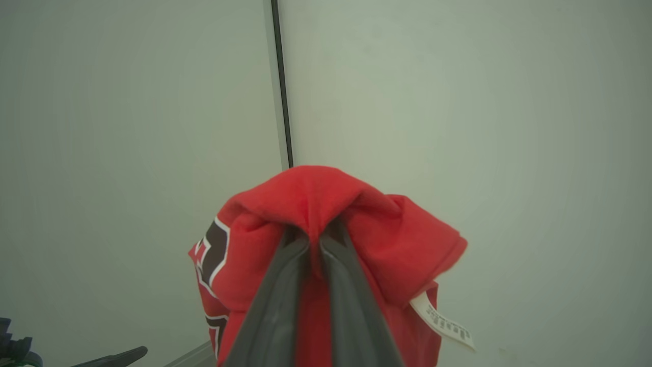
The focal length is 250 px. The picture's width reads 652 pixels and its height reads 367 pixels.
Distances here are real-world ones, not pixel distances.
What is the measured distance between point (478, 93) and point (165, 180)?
25.74 inches

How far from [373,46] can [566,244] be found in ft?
1.695

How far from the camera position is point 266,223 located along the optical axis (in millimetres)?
101

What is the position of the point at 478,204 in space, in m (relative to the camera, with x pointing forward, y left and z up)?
(0.460, -0.279, -0.001)

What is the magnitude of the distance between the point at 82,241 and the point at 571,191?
87.1 centimetres

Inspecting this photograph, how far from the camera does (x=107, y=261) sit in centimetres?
51.6

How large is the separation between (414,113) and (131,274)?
70.9 centimetres

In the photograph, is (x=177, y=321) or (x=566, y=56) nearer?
(x=566, y=56)

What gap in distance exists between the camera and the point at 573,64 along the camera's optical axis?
0.317 metres

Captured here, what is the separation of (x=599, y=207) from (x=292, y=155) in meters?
0.728

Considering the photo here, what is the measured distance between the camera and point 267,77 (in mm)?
722

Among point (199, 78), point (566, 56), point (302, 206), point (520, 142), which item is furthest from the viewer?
point (199, 78)

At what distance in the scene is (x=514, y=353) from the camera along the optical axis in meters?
0.462

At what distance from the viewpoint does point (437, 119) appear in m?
0.480

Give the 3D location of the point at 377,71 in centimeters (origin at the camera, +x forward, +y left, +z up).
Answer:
(54.9, -11.0, 29.2)

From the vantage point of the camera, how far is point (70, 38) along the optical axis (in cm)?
42.5

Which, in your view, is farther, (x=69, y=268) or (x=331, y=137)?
(x=331, y=137)

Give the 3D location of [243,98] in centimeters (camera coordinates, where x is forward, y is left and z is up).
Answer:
(67.6, 23.0, 28.6)

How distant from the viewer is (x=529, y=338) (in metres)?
0.436

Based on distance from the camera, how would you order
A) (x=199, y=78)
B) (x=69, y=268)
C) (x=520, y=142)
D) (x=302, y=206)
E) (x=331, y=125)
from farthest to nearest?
(x=331, y=125)
(x=199, y=78)
(x=69, y=268)
(x=520, y=142)
(x=302, y=206)

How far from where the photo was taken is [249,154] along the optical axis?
707 millimetres

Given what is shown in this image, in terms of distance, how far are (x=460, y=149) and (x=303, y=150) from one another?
1.660 ft

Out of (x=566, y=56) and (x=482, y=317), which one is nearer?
(x=566, y=56)
